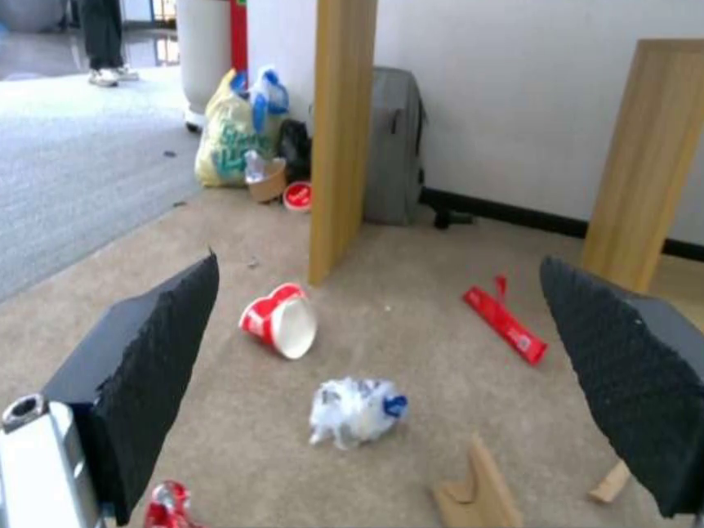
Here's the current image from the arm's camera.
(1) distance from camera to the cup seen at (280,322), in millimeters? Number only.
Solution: 731
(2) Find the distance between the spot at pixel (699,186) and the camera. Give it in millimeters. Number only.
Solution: 1218
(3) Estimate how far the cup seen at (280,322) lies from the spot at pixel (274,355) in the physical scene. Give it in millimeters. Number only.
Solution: 63
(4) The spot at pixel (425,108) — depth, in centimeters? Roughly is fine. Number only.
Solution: 141
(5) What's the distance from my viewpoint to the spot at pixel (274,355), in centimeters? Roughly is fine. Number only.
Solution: 76
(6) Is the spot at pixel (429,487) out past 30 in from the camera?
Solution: no
